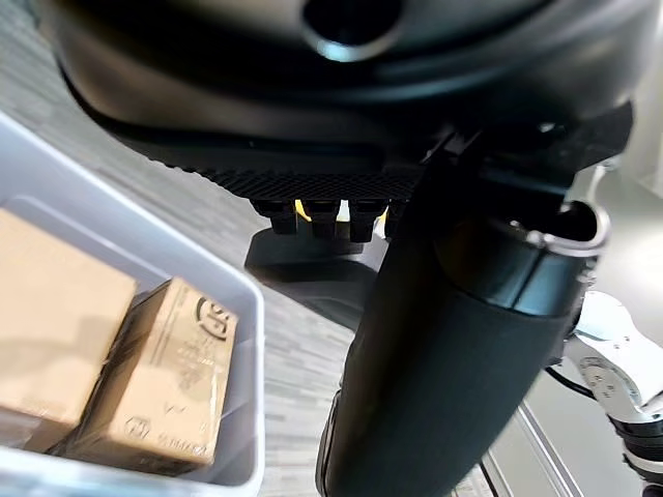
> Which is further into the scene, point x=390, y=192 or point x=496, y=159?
Point x=390, y=192 sits farther back.
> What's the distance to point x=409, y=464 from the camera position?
Depth: 7.1 centimeters.
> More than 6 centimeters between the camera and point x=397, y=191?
yes
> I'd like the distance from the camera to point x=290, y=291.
Roughly 24.6 centimeters.
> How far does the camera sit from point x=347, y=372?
It's roughly 8.3 centimeters from the lens.
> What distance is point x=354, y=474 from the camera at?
That's 8.0 centimeters.
